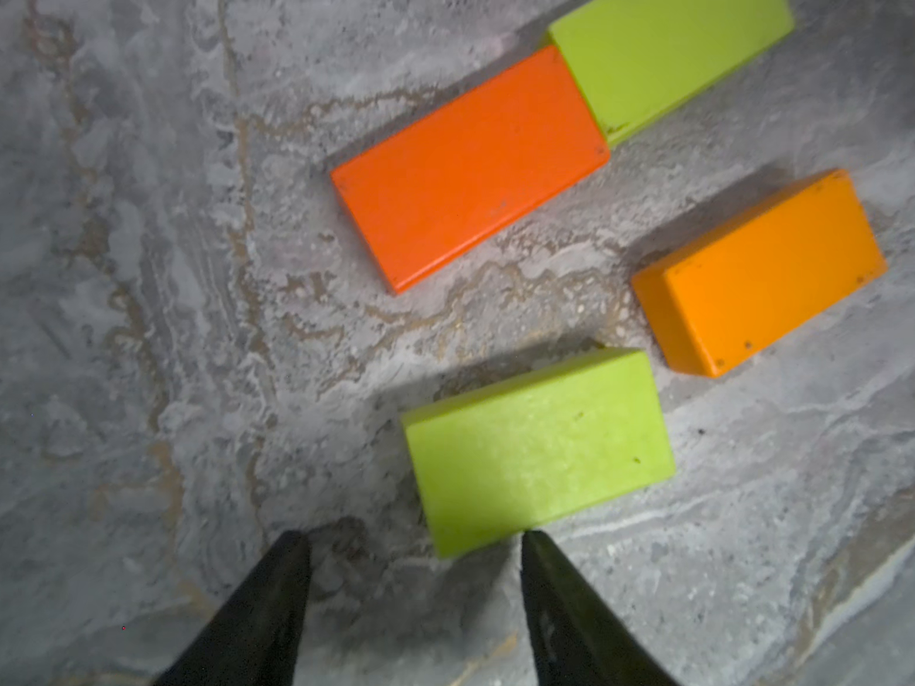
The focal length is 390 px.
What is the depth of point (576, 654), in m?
0.068
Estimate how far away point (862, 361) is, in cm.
11.2
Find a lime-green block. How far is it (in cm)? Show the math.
Location: (540, 445)
Edges: (419, 488), (660, 409)
Span in the image = sqrt((660 - 419)**2 + (488 - 409)**2) = 254 px
Actual span ~ 5.7 cm
Distance = focal length * actual span / span in the image = 390 * 5.7 / 254 = 8.8 cm
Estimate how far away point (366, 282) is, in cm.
9.6
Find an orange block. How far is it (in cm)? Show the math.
Location: (727, 294)
Edges: (730, 220), (792, 329)
Span in the image = sqrt((792 - 730)**2 + (329 - 220)**2) = 125 px
Actual span ~ 2.9 cm
Distance = focal length * actual span / span in the image = 390 * 2.9 / 125 = 9.0 cm
